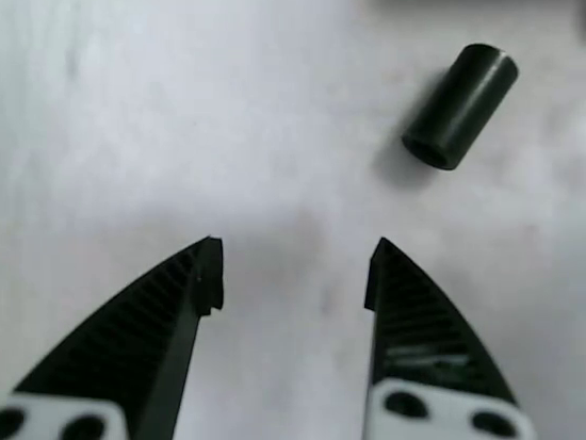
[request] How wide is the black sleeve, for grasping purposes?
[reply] 1.7 centimetres.
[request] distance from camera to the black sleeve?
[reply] 13.6 centimetres.
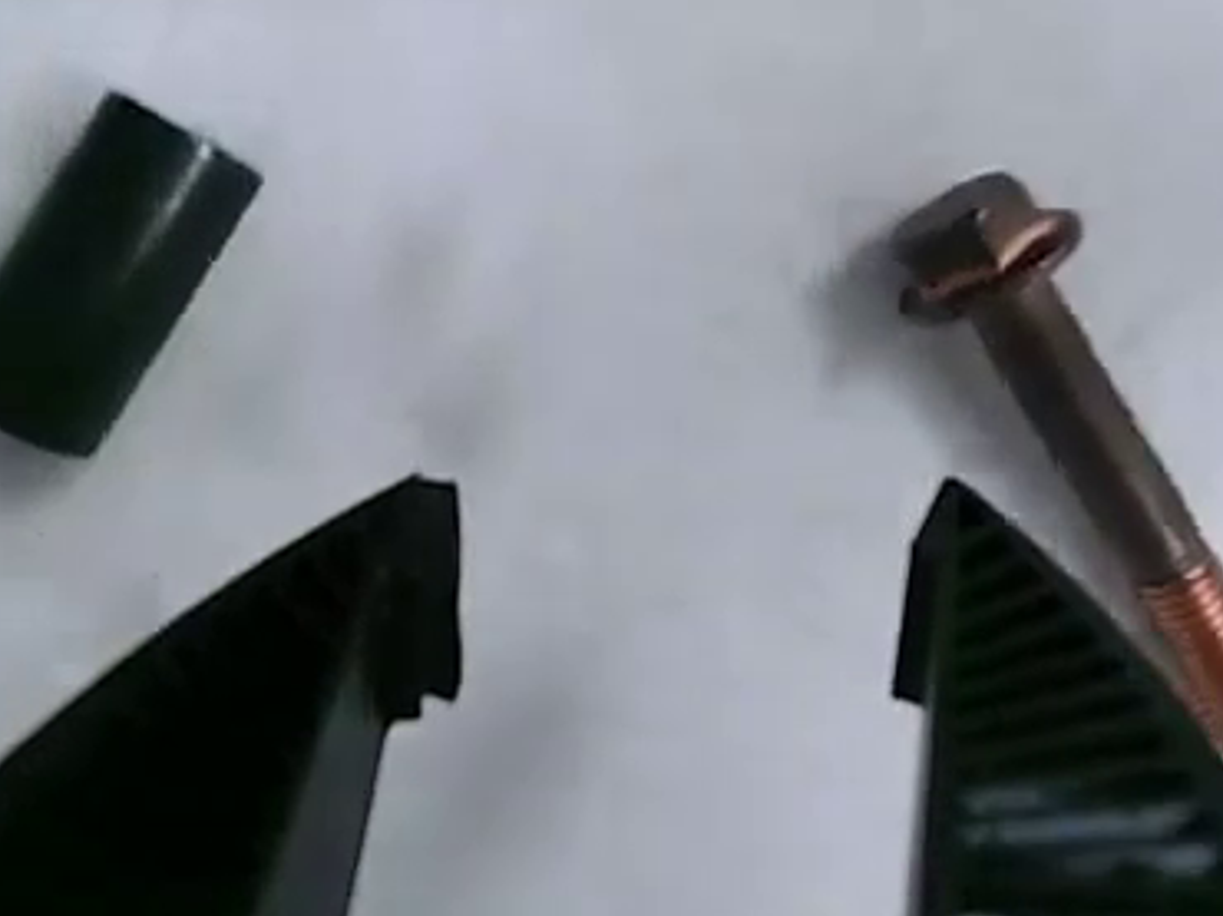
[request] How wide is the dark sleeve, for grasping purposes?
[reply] 1.9 centimetres.
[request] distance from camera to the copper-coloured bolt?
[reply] 16.5 centimetres.
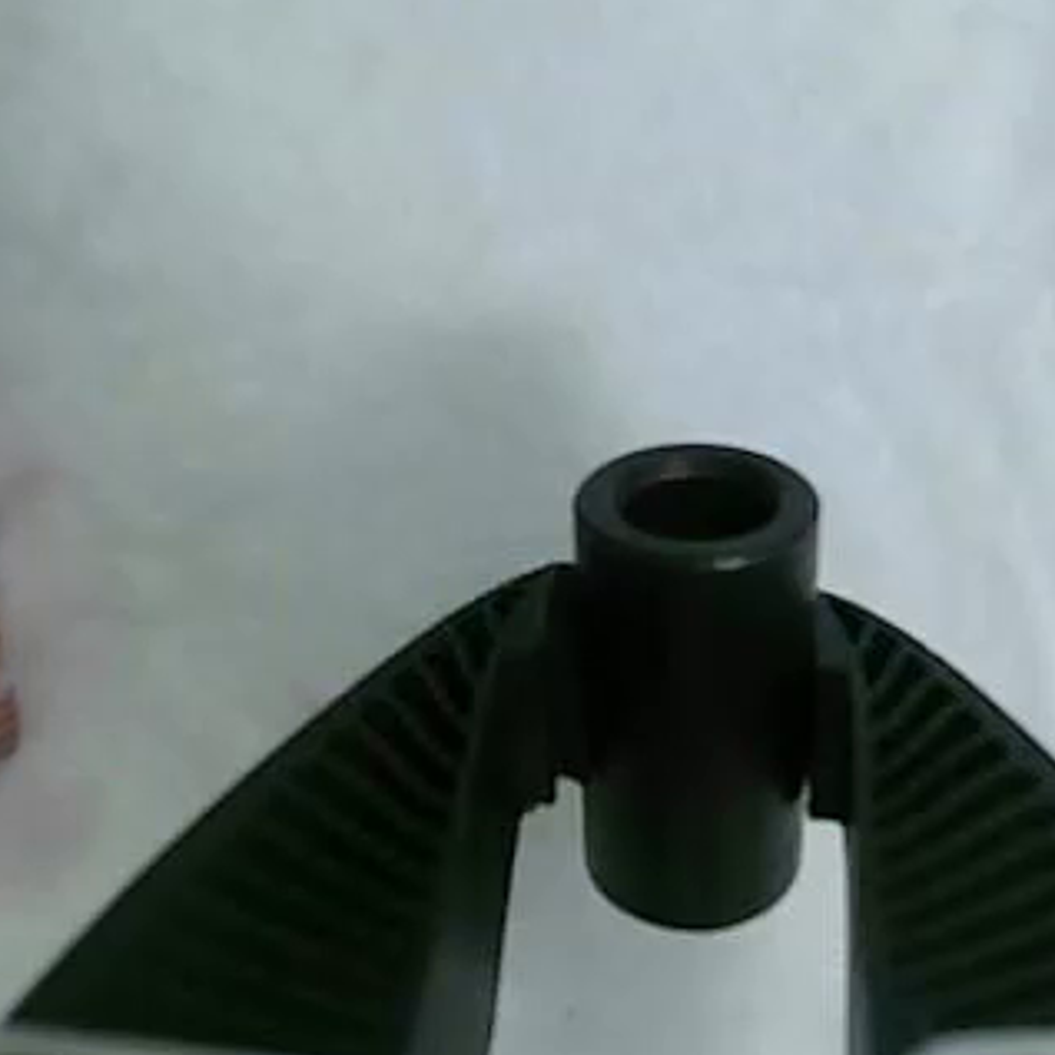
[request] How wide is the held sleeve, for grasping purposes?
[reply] 2.0 centimetres.
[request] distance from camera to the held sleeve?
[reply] 11.6 centimetres.
